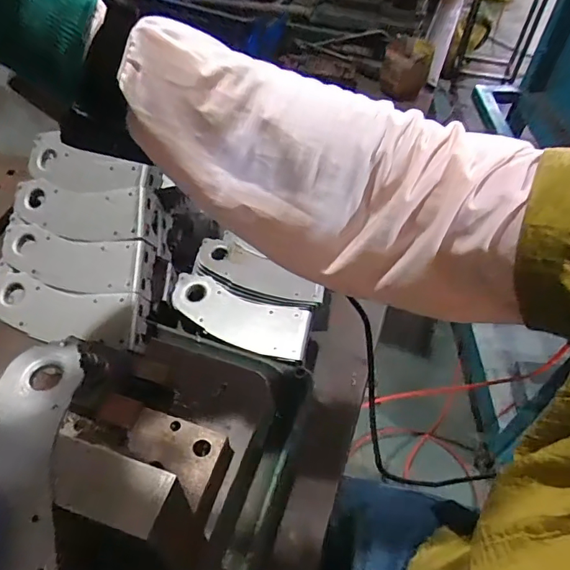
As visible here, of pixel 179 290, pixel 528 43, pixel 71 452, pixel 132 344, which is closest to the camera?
pixel 71 452

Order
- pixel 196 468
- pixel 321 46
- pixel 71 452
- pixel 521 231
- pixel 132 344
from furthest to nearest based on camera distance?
1. pixel 321 46
2. pixel 132 344
3. pixel 196 468
4. pixel 71 452
5. pixel 521 231

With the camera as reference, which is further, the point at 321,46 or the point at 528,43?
the point at 528,43

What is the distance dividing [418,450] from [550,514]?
106.4 centimetres

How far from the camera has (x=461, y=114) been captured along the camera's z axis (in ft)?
7.939

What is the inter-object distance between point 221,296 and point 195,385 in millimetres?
135

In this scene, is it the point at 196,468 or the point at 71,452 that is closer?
the point at 71,452

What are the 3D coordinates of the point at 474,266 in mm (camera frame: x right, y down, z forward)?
(111, -11, 275)

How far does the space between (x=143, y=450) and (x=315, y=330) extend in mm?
262

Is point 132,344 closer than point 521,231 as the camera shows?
No

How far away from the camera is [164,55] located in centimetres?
25.9

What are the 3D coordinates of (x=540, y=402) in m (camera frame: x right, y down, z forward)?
(0.497, 0.228, 0.908)

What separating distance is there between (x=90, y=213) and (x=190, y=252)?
0.147 meters

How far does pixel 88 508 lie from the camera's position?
0.276 meters

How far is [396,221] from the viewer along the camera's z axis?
279 millimetres

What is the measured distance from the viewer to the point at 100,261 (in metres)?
0.515

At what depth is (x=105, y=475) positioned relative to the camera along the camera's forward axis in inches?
11.42

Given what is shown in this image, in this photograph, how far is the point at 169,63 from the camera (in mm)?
261

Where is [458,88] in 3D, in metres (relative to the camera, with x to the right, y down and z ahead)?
(0.895, -1.013, 2.443)

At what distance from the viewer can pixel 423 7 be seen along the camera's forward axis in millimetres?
1150

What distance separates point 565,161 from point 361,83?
2.787 ft

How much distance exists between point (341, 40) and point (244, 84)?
37.28 inches

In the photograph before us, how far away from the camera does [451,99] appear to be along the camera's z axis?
7.957 feet
